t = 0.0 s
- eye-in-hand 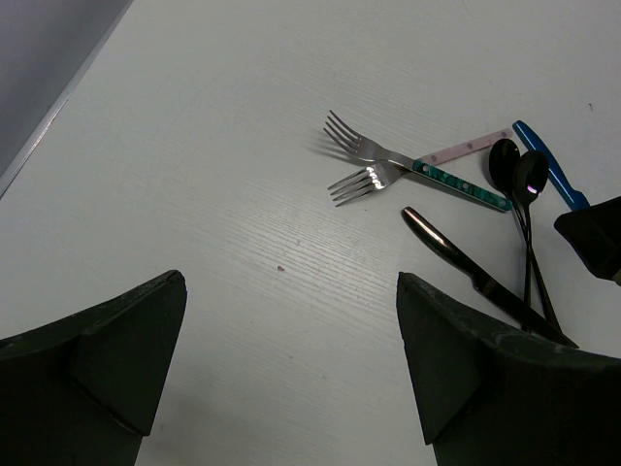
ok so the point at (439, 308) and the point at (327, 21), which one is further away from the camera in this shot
point at (327, 21)
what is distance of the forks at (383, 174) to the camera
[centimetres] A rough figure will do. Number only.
38
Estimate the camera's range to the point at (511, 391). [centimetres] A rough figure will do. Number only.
7
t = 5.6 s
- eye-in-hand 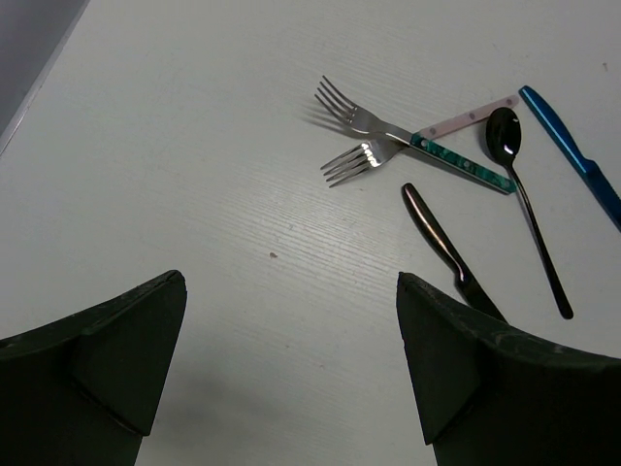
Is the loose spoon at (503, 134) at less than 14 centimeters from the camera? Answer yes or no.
no
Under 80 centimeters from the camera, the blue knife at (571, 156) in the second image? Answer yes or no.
yes
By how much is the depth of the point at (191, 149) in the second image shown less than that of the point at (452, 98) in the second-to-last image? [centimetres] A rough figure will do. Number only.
7
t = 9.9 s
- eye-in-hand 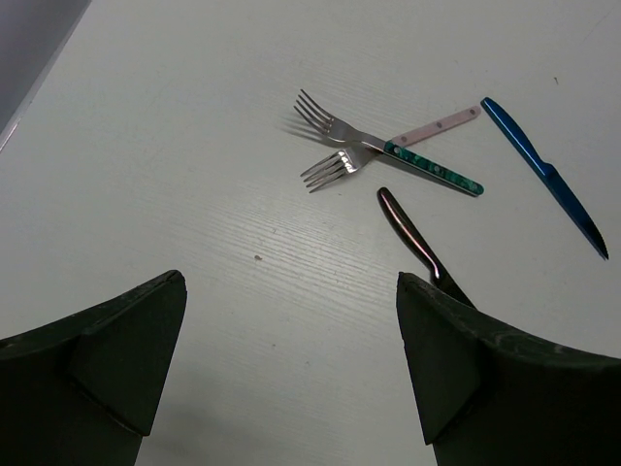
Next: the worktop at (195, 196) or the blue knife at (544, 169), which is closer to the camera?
worktop
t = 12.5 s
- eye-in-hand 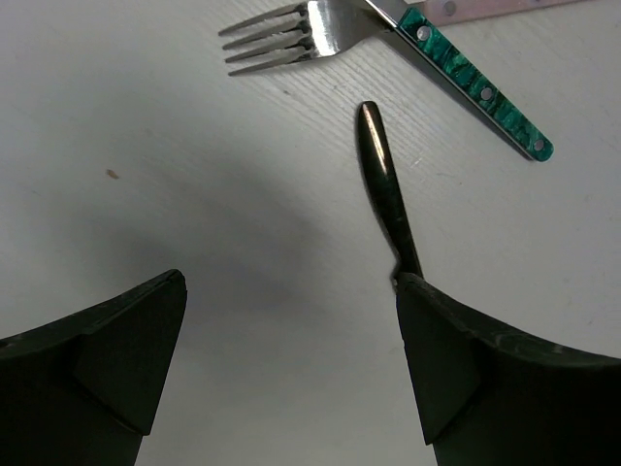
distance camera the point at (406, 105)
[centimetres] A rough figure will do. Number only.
20
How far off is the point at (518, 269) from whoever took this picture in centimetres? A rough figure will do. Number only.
24
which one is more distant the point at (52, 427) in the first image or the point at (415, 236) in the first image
point at (415, 236) in the first image
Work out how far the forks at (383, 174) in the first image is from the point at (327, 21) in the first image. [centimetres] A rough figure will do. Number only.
19
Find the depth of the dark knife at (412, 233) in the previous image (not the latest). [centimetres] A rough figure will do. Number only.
37
